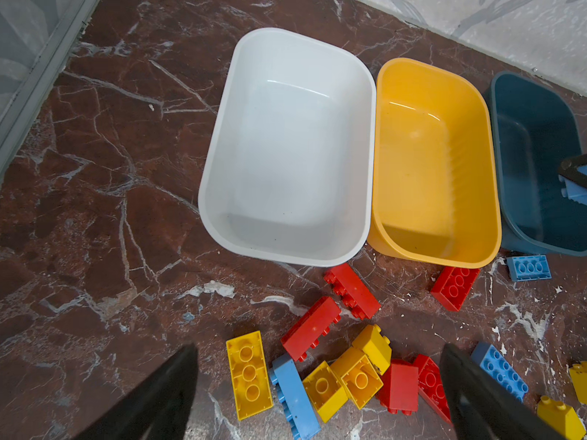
Prompt: Taking x as the pixel column, increasing rightward, which object would argmin over x return: the studs-up blue brick at (284,374) or the light blue lego at (575,193)?
Response: the studs-up blue brick

Prompt: Someone behind the camera has a finger on the light blue lego at (575,193). Should I tell them to slide it right or left to reach the studs-up blue brick at (284,374)?
Response: left

Prompt: Which is nearer to bumping into the bottom border of the picture: the light blue lego at (575,193) or the studs-up blue brick at (284,374)?
Response: the studs-up blue brick

